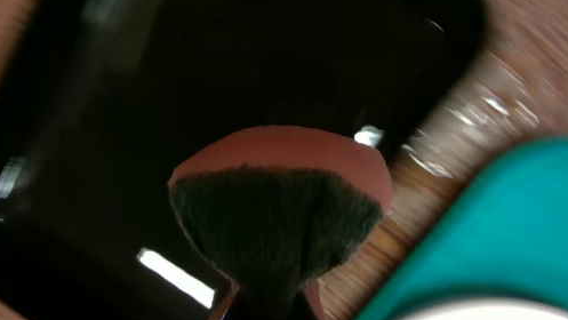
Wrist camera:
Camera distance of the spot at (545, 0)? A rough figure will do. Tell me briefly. About 19 centimetres from the camera.
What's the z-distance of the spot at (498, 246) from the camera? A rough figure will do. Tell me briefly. Close to 22 centimetres.
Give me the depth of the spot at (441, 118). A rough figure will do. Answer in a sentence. Its depth is about 21 centimetres.
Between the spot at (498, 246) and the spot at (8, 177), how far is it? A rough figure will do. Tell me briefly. Somewhere around 30 centimetres.
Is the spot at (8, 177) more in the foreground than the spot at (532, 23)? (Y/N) N.
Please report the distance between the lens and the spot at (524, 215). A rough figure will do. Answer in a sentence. Its depth is about 21 centimetres.
